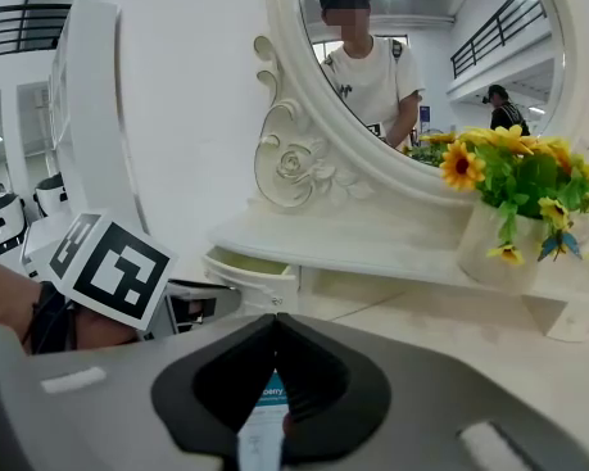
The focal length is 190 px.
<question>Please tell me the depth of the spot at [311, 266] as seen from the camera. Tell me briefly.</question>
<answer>Close to 237 millimeters.</answer>
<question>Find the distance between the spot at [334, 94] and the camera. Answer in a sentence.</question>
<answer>It's about 238 millimeters away.</answer>
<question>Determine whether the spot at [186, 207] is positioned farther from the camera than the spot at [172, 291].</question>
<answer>yes</answer>
